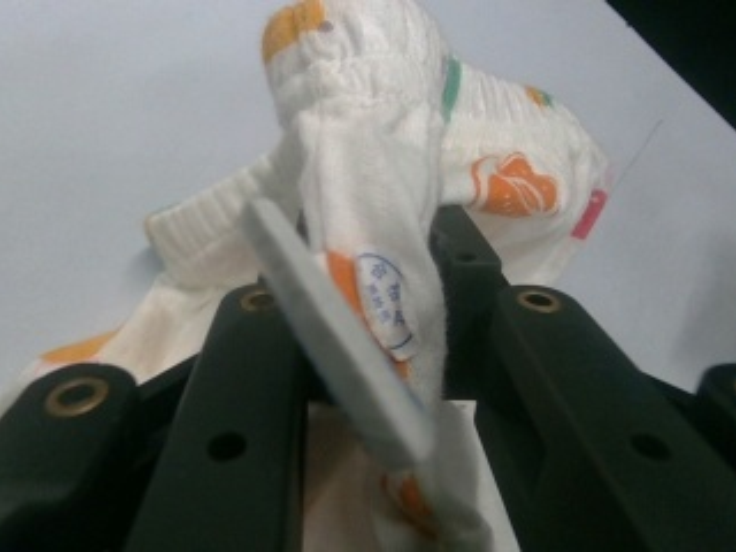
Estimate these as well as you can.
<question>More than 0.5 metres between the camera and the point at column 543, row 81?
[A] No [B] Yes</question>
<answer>[A] No</answer>
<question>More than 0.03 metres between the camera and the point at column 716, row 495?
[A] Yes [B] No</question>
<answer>[A] Yes</answer>
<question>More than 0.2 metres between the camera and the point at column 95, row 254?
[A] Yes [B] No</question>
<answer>[B] No</answer>
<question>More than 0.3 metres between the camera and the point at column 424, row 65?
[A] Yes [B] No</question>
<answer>[B] No</answer>
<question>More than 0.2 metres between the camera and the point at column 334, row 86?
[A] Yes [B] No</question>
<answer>[B] No</answer>
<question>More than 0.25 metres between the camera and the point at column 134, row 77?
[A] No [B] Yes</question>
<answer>[A] No</answer>
